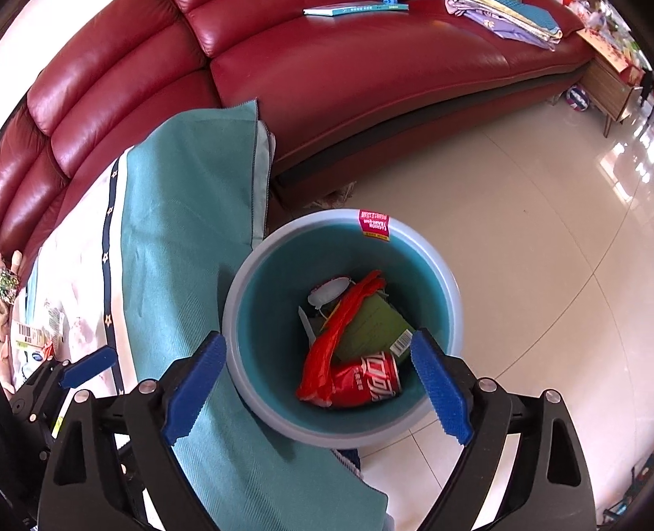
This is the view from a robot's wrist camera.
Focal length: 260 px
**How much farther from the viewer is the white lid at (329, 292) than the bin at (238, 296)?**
12.4 cm.

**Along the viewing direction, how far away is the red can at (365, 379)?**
25.9 cm.

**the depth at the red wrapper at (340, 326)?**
28.2 cm.

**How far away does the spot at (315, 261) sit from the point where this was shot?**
32.7 cm.

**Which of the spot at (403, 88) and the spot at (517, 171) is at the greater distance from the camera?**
The spot at (517, 171).

